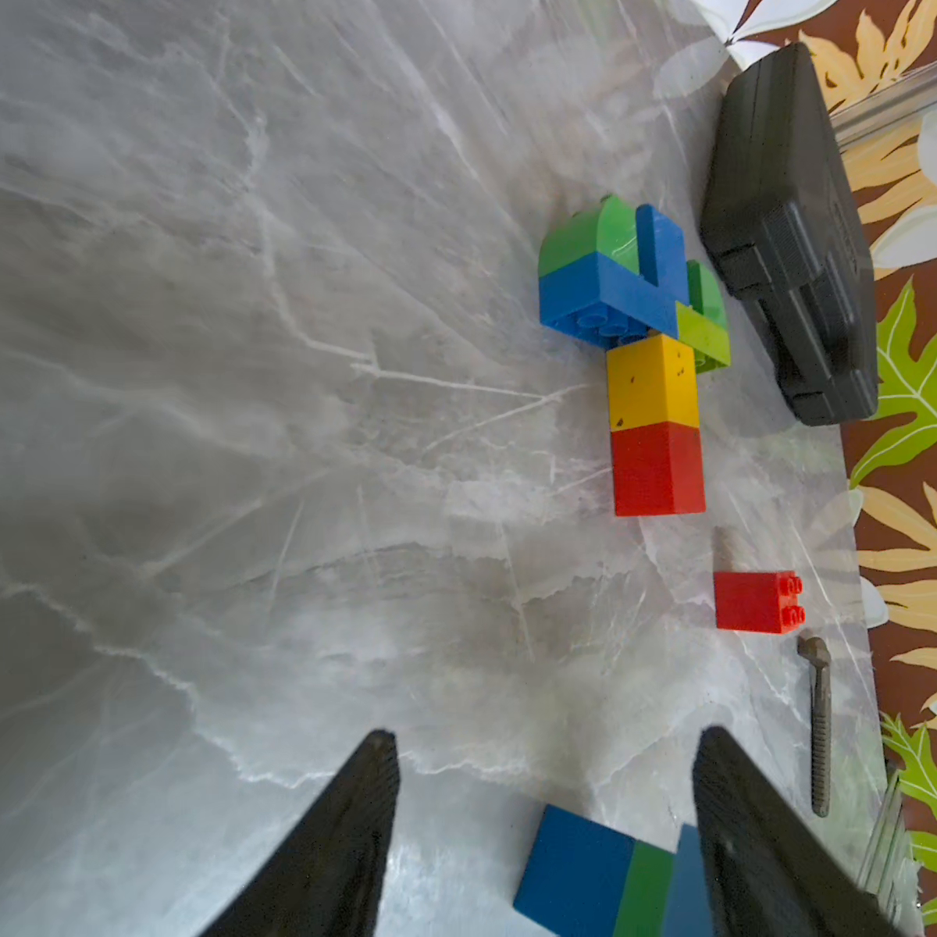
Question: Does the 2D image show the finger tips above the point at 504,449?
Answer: No.

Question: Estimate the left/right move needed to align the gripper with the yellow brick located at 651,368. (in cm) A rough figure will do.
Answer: 5cm right or so.

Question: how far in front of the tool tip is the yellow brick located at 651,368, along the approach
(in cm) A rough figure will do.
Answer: 17cm or so.

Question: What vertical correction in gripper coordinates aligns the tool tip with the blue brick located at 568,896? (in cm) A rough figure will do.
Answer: You'd move 11cm down.

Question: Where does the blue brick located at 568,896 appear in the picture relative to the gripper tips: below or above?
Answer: The blue brick located at 568,896 appears below the gripper tips in the picture.

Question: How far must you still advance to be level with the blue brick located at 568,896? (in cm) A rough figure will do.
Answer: Still 3cm.

